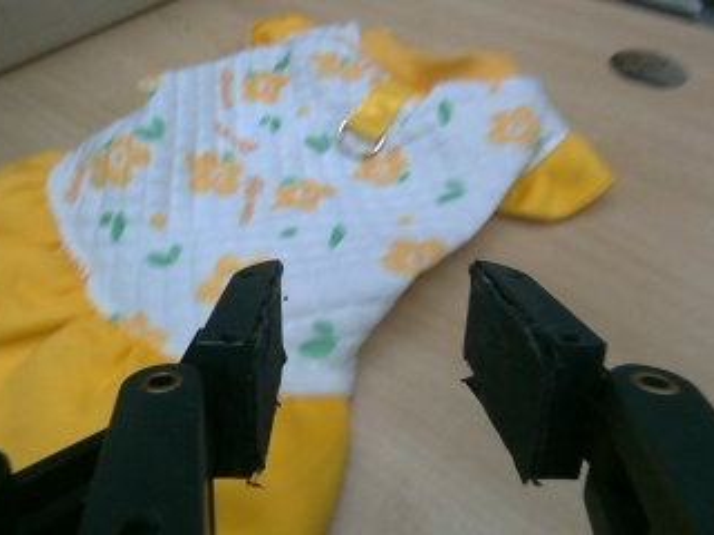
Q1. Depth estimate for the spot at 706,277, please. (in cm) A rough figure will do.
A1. Approximately 22 cm

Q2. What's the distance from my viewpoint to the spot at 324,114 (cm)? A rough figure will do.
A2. Approximately 26 cm

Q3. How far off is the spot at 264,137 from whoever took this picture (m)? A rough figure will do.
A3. Approximately 0.25 m

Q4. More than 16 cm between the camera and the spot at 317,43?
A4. Yes

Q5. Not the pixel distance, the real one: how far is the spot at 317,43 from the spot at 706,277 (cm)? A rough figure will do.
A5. Approximately 23 cm

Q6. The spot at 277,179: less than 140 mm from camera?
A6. No

